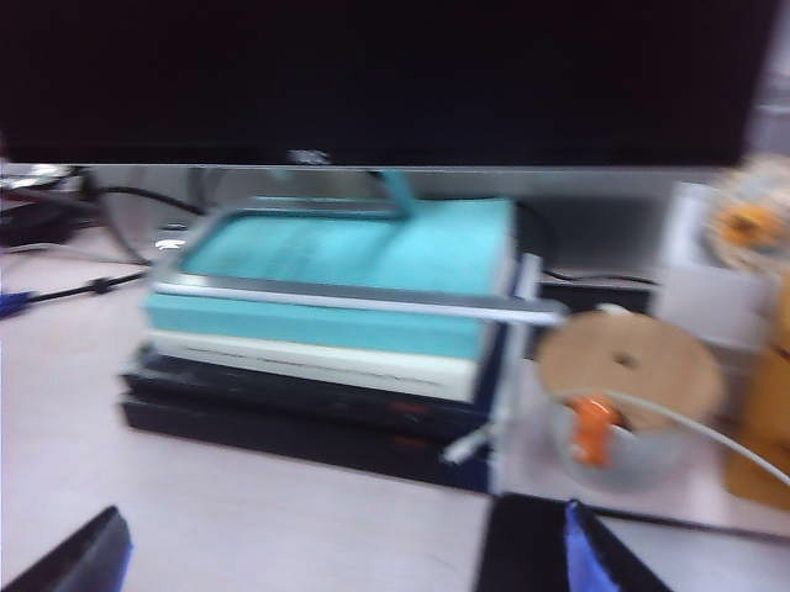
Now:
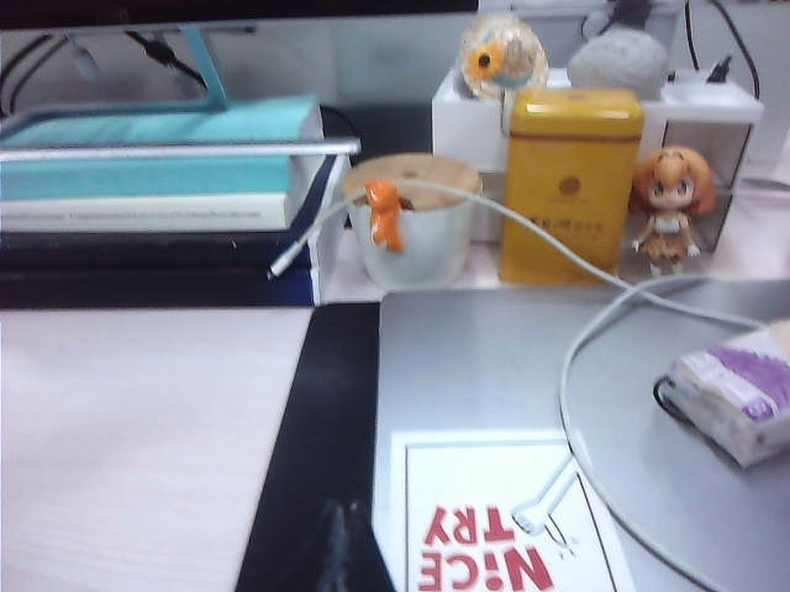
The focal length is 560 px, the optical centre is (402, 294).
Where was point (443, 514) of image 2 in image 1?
out of view
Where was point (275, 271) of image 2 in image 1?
[456, 460]
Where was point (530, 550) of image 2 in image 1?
out of view
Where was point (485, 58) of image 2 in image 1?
[748, 226]
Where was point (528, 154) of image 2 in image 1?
out of view
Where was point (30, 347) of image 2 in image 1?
[209, 496]
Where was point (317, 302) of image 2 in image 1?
[496, 492]
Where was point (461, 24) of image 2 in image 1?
hidden
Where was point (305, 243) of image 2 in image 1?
[490, 432]
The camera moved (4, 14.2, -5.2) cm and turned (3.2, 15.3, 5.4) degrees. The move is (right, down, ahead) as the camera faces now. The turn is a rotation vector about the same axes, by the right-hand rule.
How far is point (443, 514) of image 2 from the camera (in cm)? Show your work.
Same point in image 1: out of view, so can't triangulate
Depth: about 23.7 cm
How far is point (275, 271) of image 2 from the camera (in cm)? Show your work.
Same point in image 1: (456, 460)
Lens distortion: small
With the camera's turn undone = (456, 460) rotated by (-3.2, -15.3, -5.4) degrees = (323, 497)
Disparity in y = 497 - 271 = 226 px
Pixels from centre = 497 - 294 = 203 px
Depth = (focal length * move down - pixels from centre * move ahead) / disparity = (560 * 14.2 - 203 * (-5.2)) / 226 = (7952 - (-1055.6)) / 226 = 9007.6 / 226 = 39.9 cm
